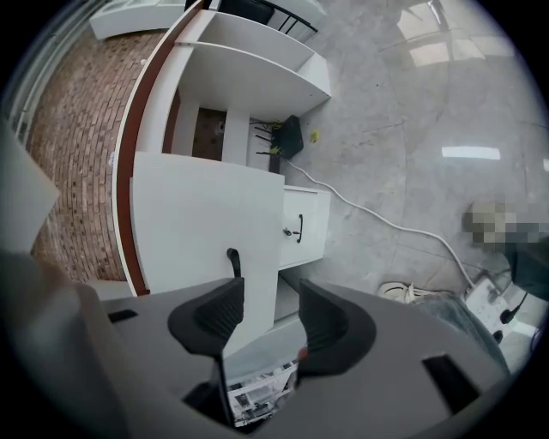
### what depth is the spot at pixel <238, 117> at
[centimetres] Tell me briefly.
The spot at pixel <238, 117> has a depth from the camera of 70.1cm.

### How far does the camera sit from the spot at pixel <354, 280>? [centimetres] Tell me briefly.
The spot at pixel <354, 280> sits 45.6cm from the camera.

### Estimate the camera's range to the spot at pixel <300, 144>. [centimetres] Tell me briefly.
From the lens, the spot at pixel <300, 144> is about 72.5cm away.

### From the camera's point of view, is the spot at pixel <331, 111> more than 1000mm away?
nope

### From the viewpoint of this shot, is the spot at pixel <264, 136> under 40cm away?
nope

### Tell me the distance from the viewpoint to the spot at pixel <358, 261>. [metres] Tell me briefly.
The distance from the camera to the spot at pixel <358, 261> is 0.450m.

